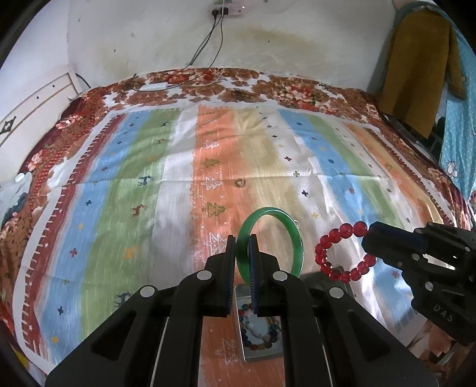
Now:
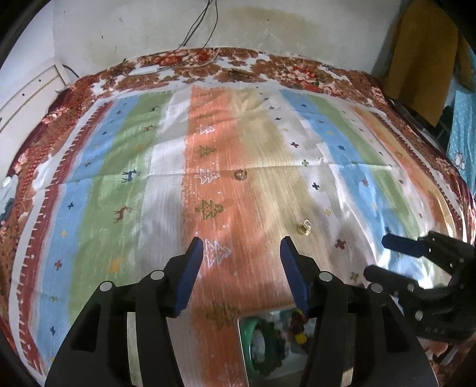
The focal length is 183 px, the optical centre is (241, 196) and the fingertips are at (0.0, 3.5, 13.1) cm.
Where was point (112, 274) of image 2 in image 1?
[126, 260]
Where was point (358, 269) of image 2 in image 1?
[343, 264]
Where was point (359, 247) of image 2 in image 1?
[344, 245]
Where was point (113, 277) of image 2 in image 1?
[128, 262]
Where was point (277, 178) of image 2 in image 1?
[271, 186]
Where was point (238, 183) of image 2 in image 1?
[237, 190]
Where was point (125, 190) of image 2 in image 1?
[140, 192]
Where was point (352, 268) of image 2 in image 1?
[338, 263]
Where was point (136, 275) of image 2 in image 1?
[148, 261]
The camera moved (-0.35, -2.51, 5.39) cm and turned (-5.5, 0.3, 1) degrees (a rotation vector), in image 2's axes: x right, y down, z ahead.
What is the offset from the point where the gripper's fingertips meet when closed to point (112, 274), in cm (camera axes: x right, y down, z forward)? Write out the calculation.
In image 1: (126, 260)
Lens distortion: too large to triangulate
Depth by eye ≈ 18.1 cm
Right of the camera ≈ -17.0 cm
Down from the camera ≈ 10.3 cm
Offset = (right, down, depth) − fingertips = (-17.0, 10.3, 18.1) − (0.0, 3.5, 13.1) = (-17.0, 6.8, 5.0) cm
Between the fingers? no
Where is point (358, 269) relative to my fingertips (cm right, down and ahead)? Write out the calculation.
In image 1: (343, 264)
Lens distortion: too large to triangulate
Depth by eye ≈ 21.9 cm
Right of the camera ≈ 17.8 cm
Down from the camera ≈ 10.9 cm
Offset = (right, down, depth) − fingertips = (17.8, 10.9, 21.9) − (0.0, 3.5, 13.1) = (17.8, 7.4, 8.8) cm
Between the fingers? no
